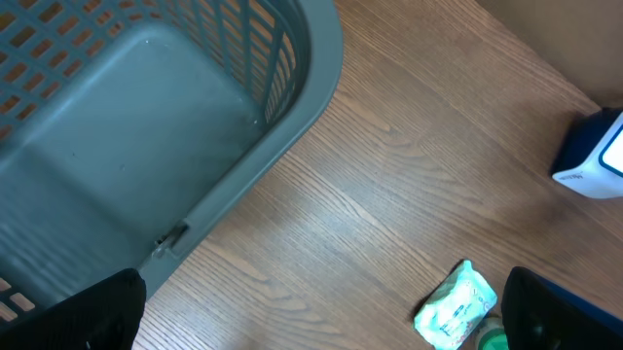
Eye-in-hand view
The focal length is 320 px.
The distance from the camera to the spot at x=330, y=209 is 46.0 cm.
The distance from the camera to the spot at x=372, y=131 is 47.4 cm.
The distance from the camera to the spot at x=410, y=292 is 46.8 cm.
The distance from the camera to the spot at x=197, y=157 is 43.5 cm.
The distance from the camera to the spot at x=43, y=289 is 39.6 cm.
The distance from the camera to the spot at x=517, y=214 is 49.5 cm.
